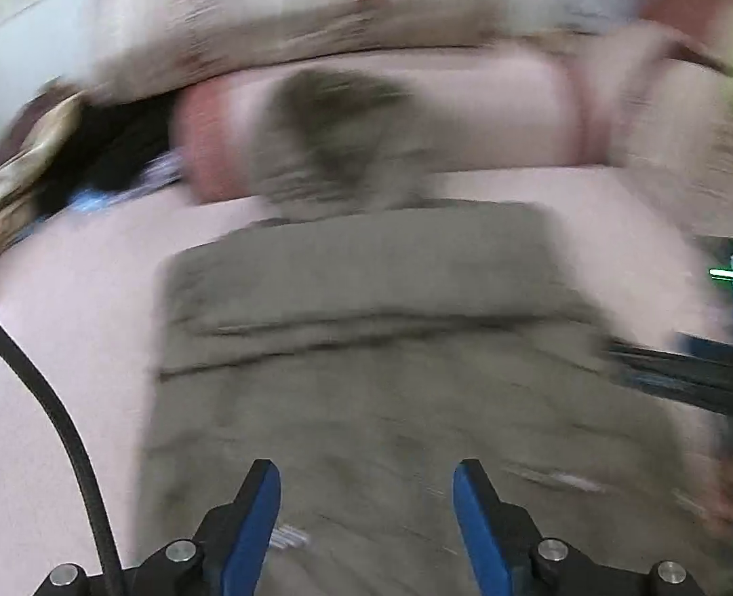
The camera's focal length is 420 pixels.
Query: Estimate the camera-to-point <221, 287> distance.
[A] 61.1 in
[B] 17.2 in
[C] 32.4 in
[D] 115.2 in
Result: B
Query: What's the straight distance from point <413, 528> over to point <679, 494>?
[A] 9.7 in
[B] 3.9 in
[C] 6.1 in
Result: A
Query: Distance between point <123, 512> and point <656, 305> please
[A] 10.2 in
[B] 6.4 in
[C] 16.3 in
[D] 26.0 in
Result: D
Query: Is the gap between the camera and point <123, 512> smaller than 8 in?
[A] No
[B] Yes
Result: A
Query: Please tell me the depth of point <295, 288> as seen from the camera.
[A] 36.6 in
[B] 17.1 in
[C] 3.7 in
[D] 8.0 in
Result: B
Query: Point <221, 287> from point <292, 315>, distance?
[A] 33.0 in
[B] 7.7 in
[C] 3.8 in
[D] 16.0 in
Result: C
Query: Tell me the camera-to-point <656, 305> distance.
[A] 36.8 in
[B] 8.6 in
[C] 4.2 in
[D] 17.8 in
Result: D
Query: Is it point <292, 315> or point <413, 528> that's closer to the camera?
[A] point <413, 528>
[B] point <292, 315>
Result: A
